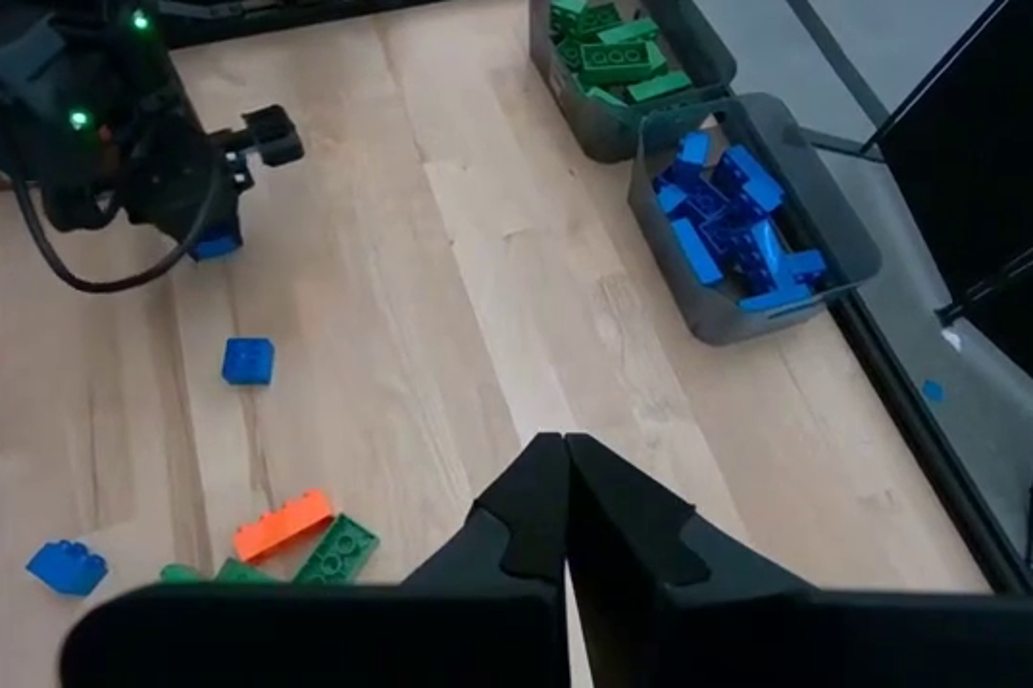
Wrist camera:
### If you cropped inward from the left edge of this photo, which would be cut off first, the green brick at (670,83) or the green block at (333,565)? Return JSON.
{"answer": "the green block"}

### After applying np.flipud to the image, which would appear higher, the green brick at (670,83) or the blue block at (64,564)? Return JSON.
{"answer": "the blue block"}

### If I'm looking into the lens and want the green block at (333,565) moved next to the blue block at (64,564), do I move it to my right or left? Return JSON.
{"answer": "right"}

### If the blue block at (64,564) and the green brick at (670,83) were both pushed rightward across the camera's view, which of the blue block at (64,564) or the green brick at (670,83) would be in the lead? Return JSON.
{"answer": "the green brick"}

